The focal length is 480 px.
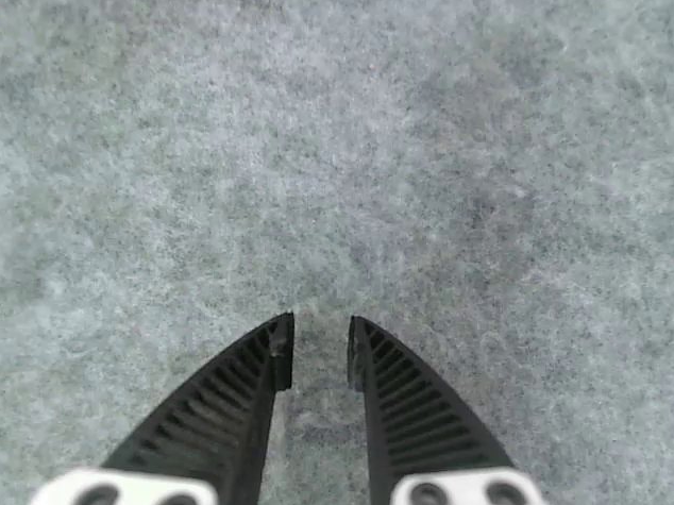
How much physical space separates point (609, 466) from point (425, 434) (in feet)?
0.278

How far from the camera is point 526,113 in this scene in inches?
5.75

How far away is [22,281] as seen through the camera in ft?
0.436

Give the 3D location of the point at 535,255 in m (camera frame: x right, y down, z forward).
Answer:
(0.059, 0.001, 0.142)

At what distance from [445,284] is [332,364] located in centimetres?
4.0

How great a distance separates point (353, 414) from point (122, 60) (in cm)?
12.1

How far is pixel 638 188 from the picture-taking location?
0.479 ft

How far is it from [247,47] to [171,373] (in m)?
0.097

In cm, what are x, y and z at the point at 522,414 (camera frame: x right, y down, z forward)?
(5.4, 4.7, 13.8)

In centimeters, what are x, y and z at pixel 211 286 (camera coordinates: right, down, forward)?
(-3.6, 1.0, 13.7)

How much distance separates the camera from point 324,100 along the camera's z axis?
5.67 inches

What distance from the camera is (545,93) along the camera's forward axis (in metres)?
0.147

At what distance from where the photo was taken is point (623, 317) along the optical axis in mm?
142

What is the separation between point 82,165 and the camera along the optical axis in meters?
0.137

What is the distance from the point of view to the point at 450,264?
0.462 ft

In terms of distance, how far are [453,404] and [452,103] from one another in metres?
0.091

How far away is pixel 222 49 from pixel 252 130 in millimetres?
26

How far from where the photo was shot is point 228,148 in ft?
0.462
